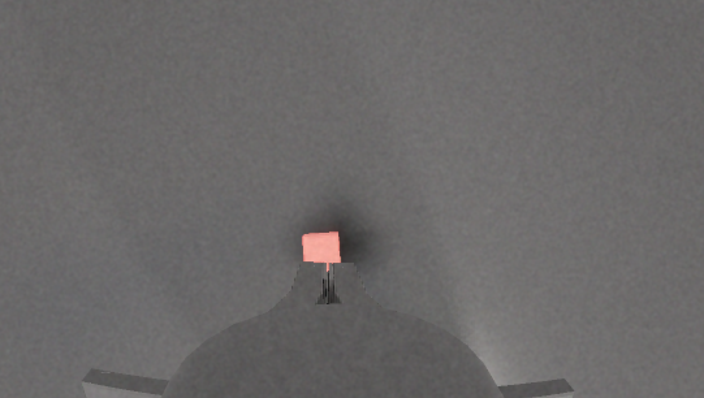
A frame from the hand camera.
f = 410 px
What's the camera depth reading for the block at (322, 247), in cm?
That's 24.1 centimeters.
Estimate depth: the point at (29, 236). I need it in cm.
Around 25.5 centimeters.
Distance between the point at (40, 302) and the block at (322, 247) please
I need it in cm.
Approximately 23.5 centimeters.
